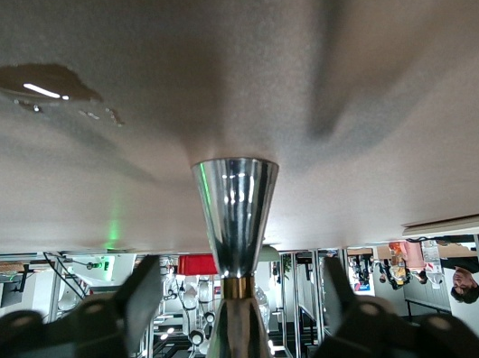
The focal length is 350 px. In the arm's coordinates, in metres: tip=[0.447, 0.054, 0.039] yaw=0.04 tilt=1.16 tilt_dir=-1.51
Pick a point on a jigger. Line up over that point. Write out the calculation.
Jigger: at (235, 185)
Where the gripper would land: (237, 176)
Gap right in the image ≈ 0.001 m
Gap up in the image ≈ 0.030 m (measured in the arm's xy plane; from this camera angle, the point appears below the landing spot)
Image right, in the arm's axes = (cos(yaw), sin(yaw)) = (cos(0.04), sin(0.04)) = (0.999, 0.040)
Image up, in the arm's axes = (-sin(yaw), cos(yaw)) = (-0.040, 0.999)
Move = gap right × image right + gap up × image up = 0.001 × (0.999, 0.040) + 0.030 × (-0.040, 0.999) = (0.000, 0.030) m
Target = tip + move = (0.447, 0.054) + (0.000, 0.030) = (0.447, 0.084) m
Distance to move = √(0.000² + 0.030²) = 0.030 m
Lined up to begin with (within 0.02 m)? 0.030 ≥ 0.02, so no
